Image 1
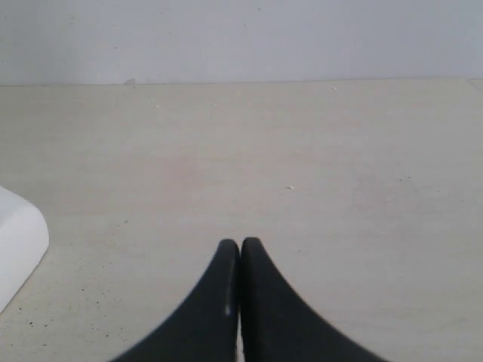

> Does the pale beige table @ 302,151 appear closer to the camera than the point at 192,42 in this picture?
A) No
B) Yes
B) Yes
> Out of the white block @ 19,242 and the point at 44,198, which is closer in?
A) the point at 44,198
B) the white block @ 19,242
B) the white block @ 19,242
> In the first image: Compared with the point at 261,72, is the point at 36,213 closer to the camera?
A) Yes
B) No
A) Yes
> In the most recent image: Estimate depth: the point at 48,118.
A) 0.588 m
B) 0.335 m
A) 0.588 m
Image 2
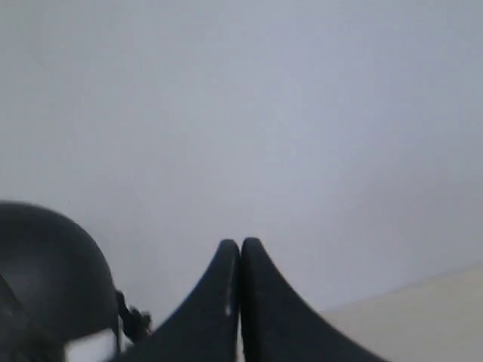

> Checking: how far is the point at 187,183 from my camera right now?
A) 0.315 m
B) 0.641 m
B) 0.641 m
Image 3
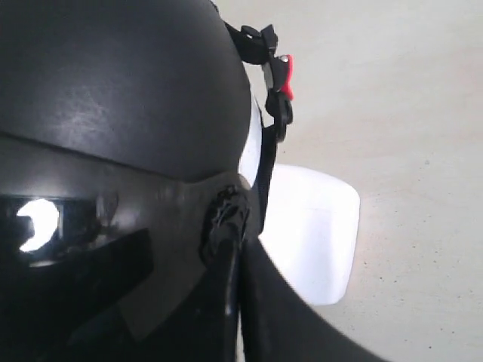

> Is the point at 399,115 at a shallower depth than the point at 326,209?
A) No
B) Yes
A) No
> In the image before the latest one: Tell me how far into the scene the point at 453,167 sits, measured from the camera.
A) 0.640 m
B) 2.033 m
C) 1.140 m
A) 0.640 m
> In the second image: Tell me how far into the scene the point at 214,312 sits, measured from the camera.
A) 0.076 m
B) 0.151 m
A) 0.076 m
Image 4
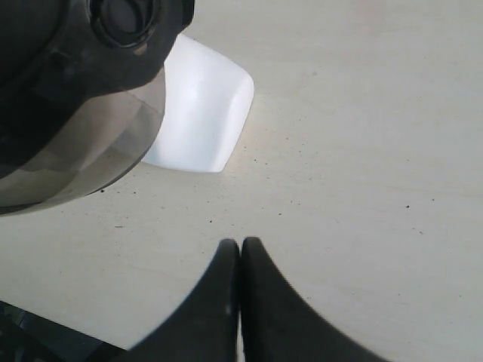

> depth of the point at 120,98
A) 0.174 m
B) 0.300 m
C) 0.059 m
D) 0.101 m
A) 0.174 m
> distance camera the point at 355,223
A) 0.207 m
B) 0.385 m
B) 0.385 m
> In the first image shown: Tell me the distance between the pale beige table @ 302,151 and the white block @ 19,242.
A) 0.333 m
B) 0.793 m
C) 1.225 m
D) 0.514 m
A) 0.333 m
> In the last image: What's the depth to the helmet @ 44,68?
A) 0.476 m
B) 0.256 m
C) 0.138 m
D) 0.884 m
C) 0.138 m
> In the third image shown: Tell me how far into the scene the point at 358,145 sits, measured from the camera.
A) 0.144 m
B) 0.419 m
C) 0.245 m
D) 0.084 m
B) 0.419 m
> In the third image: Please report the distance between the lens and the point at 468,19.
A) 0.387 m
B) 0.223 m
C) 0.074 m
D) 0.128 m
A) 0.387 m
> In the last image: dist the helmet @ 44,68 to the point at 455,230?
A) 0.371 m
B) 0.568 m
A) 0.371 m
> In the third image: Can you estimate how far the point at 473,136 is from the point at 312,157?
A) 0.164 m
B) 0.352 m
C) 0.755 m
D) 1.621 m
A) 0.164 m
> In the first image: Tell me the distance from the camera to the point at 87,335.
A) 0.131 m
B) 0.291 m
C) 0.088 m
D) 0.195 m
B) 0.291 m
